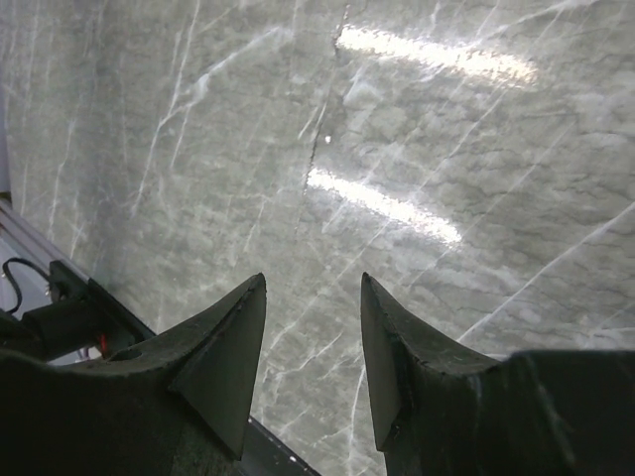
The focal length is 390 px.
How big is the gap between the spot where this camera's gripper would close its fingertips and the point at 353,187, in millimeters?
106

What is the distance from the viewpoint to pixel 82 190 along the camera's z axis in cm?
43.9

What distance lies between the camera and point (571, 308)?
0.19 meters

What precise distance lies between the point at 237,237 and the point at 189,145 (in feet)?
0.29

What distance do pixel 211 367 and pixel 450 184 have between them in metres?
0.16

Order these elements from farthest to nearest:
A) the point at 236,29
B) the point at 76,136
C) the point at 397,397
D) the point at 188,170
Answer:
1. the point at 76,136
2. the point at 188,170
3. the point at 236,29
4. the point at 397,397

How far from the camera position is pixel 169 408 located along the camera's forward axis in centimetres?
6.0

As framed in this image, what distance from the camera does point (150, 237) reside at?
14.95 inches

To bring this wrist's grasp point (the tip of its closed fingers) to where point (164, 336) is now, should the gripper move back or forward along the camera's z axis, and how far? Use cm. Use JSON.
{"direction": "back", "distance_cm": 6.2}

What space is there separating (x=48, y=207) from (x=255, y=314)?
508 millimetres

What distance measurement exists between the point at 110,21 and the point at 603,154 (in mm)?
393

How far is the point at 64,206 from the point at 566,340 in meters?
0.53

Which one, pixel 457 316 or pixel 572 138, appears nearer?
pixel 572 138

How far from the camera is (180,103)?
1.034 feet

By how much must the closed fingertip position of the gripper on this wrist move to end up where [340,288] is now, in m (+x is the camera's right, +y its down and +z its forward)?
(0.016, 0.016, 0.113)

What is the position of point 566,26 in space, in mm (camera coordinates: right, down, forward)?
(104, -90, 166)

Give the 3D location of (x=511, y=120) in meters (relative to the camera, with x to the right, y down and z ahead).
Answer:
(0.089, -0.055, 0.185)

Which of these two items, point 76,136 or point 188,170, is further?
point 76,136

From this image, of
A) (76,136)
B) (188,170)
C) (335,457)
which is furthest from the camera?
(76,136)

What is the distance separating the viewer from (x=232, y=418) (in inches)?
3.88

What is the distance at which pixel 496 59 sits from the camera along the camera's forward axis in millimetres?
183

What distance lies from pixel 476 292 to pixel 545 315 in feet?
0.11

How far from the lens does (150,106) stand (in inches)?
13.30

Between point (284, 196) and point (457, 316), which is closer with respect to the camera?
point (457, 316)

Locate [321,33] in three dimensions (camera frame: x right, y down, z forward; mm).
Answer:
(-2, -121, 231)

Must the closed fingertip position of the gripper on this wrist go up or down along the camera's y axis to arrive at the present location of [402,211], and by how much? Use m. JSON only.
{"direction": "up", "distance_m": 0.033}

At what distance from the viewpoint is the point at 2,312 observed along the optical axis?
0.40 meters
